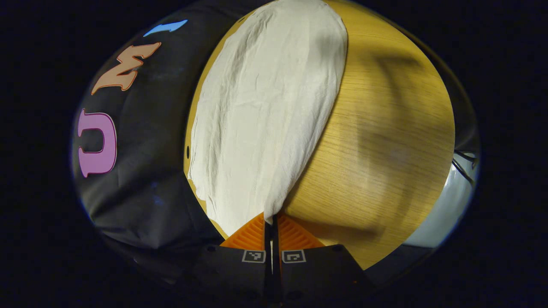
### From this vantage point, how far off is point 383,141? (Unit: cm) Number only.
6.7

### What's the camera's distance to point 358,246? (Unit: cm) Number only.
7.3

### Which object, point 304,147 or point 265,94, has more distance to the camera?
point 265,94

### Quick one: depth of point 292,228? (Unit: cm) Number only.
9.8

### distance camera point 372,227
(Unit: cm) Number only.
6.9

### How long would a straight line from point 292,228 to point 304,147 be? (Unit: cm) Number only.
7.6

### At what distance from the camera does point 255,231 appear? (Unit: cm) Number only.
9.5

